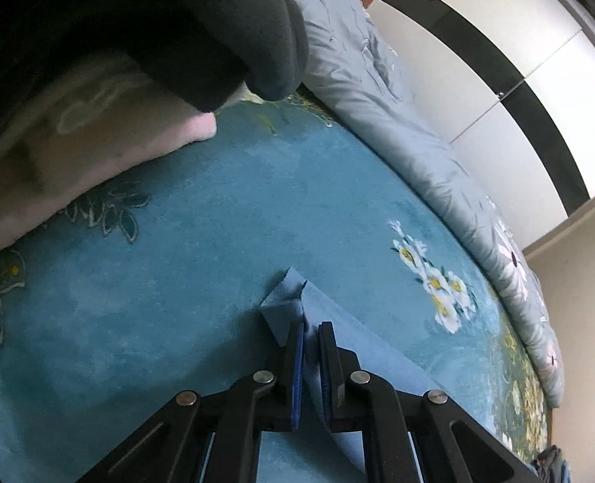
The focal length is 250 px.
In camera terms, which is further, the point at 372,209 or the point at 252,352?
the point at 372,209

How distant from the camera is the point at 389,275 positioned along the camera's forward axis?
0.901ft

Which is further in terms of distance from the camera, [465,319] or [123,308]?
[465,319]

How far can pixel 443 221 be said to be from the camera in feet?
1.578

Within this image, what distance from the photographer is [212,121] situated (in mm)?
227

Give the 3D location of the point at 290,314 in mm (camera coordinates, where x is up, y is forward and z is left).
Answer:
(-46, 153, 5)

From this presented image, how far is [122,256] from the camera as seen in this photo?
13.3 cm

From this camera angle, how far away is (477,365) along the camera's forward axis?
10.95 inches

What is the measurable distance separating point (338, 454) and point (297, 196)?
9.52 inches

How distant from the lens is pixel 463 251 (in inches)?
18.25

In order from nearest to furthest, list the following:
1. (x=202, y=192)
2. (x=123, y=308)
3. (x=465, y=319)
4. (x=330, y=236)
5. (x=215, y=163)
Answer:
(x=123, y=308)
(x=202, y=192)
(x=215, y=163)
(x=330, y=236)
(x=465, y=319)

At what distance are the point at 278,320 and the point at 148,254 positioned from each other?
0.097 meters

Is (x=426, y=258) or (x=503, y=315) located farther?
(x=503, y=315)

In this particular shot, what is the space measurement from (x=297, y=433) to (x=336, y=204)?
0.240m

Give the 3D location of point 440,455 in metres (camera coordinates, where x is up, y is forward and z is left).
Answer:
(-0.053, 0.037, -0.036)

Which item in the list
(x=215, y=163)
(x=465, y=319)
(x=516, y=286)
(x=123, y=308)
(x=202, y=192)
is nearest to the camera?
(x=123, y=308)

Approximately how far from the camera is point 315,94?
0.453 meters

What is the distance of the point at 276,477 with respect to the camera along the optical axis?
102 mm

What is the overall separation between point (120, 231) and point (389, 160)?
1.523 feet

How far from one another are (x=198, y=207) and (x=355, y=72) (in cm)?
47.4

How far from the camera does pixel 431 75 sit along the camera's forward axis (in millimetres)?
1172

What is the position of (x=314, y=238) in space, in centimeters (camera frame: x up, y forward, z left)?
(0.3, 24.1, -1.7)

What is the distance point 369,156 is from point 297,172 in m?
0.219
